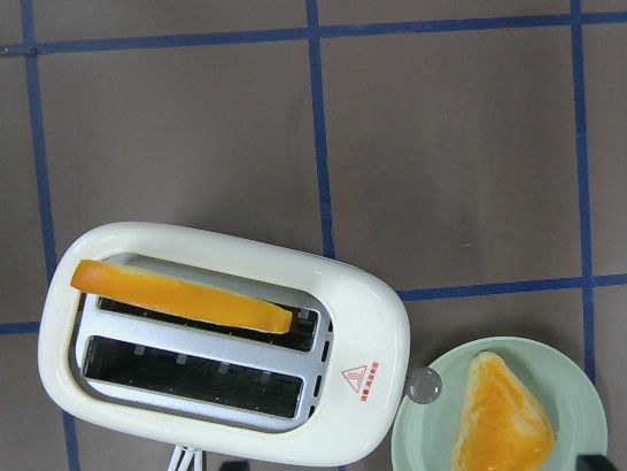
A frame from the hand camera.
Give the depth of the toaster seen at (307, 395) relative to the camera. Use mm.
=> 329 mm.
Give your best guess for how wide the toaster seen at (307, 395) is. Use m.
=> 0.131 m.
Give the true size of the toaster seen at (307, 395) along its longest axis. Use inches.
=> 8.7 in.
